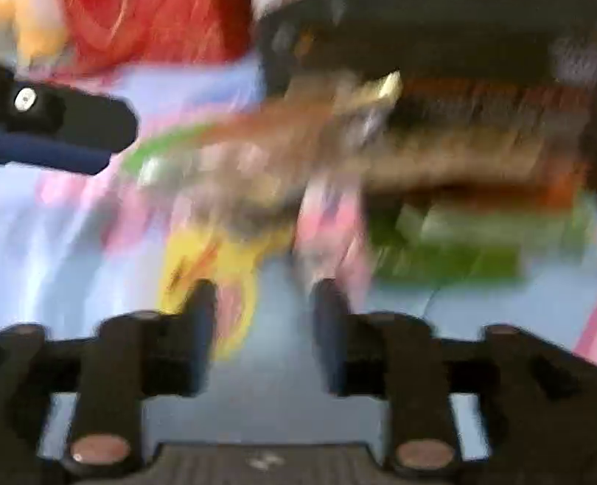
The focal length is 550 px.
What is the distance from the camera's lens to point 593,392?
0.068 metres

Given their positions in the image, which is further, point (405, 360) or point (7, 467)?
point (405, 360)

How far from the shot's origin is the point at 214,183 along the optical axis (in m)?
0.223

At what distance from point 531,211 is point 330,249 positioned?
0.081 meters

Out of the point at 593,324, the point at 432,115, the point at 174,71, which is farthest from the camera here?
the point at 174,71

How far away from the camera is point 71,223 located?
288mm

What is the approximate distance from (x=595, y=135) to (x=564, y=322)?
0.310ft

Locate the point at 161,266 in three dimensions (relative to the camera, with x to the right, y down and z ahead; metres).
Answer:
(-0.062, 0.012, 0.245)

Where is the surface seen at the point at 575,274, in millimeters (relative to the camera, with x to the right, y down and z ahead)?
(113, 16, 203)

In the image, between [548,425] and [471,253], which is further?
[471,253]

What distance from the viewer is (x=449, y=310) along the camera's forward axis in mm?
204

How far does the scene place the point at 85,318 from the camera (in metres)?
0.226

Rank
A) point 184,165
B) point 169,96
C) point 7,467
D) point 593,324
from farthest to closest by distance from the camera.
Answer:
point 169,96 > point 184,165 > point 593,324 > point 7,467

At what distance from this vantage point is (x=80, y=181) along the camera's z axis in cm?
32.7

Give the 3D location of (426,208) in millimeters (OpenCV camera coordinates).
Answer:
(50, -12, 211)

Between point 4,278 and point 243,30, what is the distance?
13.13 inches

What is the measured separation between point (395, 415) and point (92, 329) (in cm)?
18.1

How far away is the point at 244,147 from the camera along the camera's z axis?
0.222 meters

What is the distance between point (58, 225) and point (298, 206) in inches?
5.99

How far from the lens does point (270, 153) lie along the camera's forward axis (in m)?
0.217

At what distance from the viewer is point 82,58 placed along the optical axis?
1.748ft

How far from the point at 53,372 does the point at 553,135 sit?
232mm

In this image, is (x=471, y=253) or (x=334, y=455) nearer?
(x=334, y=455)
